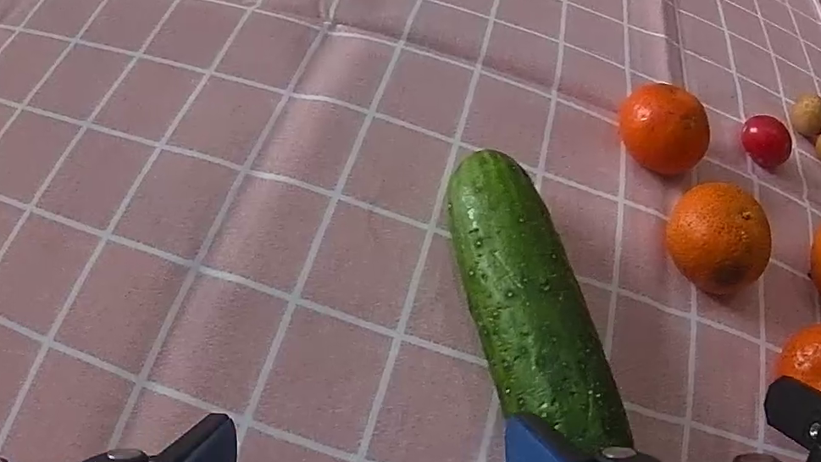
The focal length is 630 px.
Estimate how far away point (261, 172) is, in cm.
25.2
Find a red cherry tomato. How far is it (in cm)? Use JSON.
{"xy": [764, 135], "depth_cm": 28.1}
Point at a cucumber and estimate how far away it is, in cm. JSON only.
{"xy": [538, 337], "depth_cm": 19.2}
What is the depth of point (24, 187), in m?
0.236
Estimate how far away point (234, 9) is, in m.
0.298
